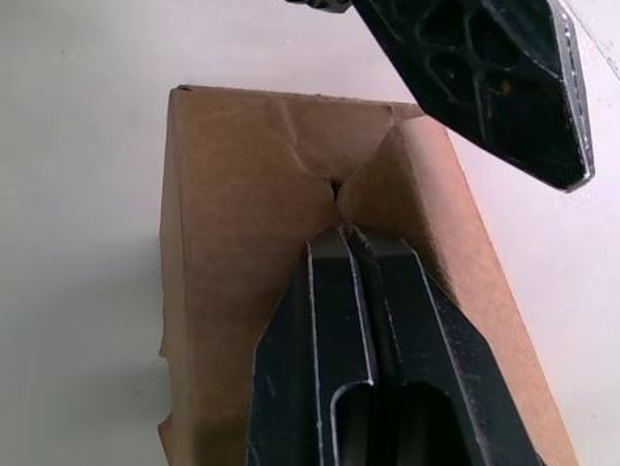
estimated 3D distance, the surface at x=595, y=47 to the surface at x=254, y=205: 279 mm
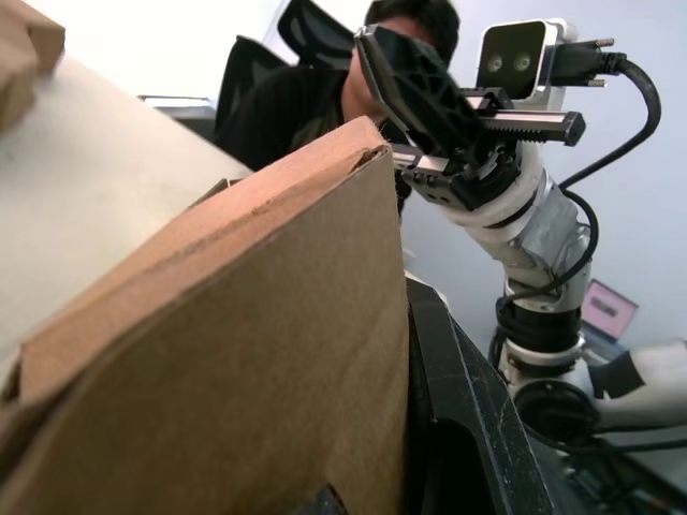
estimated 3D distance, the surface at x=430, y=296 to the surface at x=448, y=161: 149 mm
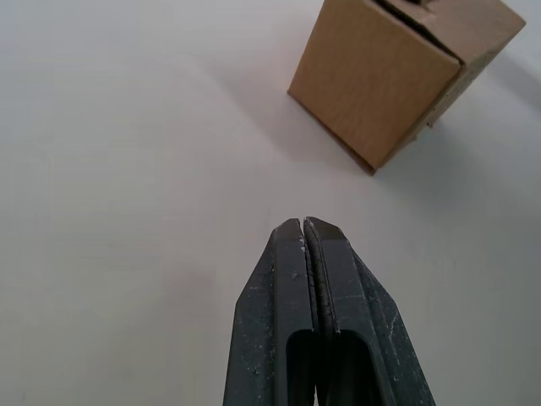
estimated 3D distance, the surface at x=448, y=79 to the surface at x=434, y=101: 11 mm
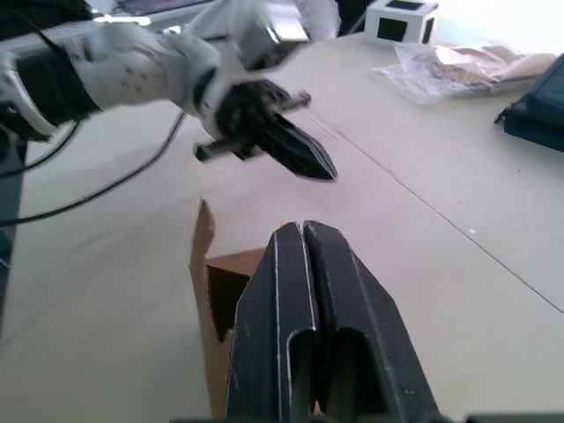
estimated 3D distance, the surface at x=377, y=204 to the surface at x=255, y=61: 186 mm
